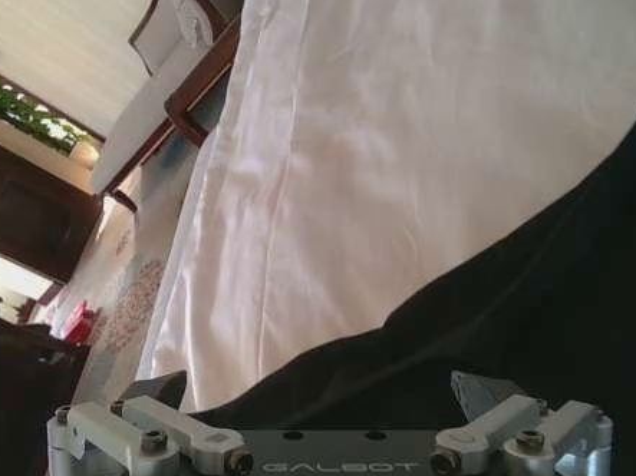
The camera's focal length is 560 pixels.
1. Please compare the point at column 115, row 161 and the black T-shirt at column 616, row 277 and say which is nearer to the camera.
In the depth comparison of the point at column 115, row 161 and the black T-shirt at column 616, row 277, the closer one is the black T-shirt at column 616, row 277.
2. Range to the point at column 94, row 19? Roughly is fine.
Seen from the camera, the point at column 94, row 19 lies at a depth of 3.6 m.
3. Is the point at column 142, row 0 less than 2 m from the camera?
No
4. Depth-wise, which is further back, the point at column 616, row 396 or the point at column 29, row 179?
Of the point at column 616, row 396 and the point at column 29, row 179, the more distant from the viewpoint is the point at column 29, row 179.
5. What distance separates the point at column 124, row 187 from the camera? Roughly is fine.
The point at column 124, row 187 is at a depth of 4.4 m.
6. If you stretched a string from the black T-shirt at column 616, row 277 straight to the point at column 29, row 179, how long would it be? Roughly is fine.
Measured point to point, the black T-shirt at column 616, row 277 and the point at column 29, row 179 are 5.1 m apart.
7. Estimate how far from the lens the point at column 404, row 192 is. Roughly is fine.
Judging by eye, the point at column 404, row 192 is 0.5 m from the camera.
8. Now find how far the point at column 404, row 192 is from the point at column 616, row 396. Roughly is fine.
Straight-line distance, the point at column 616, row 396 to the point at column 404, row 192: 0.3 m.
